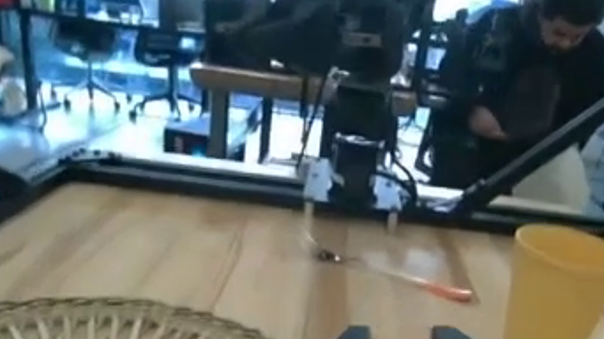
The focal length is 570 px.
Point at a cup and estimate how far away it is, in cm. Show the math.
Location: (560, 301)
Opposite edges: (511, 281), (597, 323)
Apparent span = √((597 - 511)² + (323 - 281)²) = 96 px
True span ≈ 6.7 cm
Distance from the camera = focal length · true span / apparent span = 570 · 6.7 / 96 = 39.8 cm
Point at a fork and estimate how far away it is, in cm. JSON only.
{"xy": [392, 272], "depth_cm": 60.1}
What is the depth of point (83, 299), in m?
0.455
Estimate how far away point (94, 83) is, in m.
4.132
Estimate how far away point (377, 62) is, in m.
0.485
